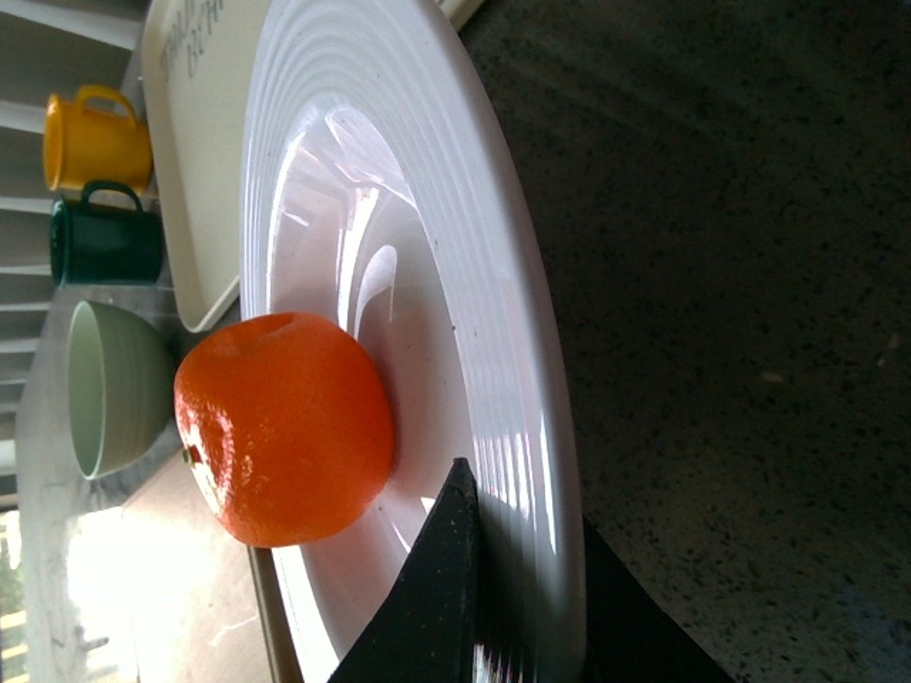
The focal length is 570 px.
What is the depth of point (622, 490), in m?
0.157
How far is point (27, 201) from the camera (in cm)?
64.5
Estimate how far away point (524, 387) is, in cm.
6.4
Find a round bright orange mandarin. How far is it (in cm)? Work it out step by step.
Position in the image: (279, 397)
Endpoints: (251, 319), (324, 537)
Span in the image = √((324 - 251)² + (537 - 319)²) = 230 px
Physical span ≈ 6.4 cm
Depth = focal length × physical span / span in the image = 570 × 6.4 / 230 = 15.9 cm
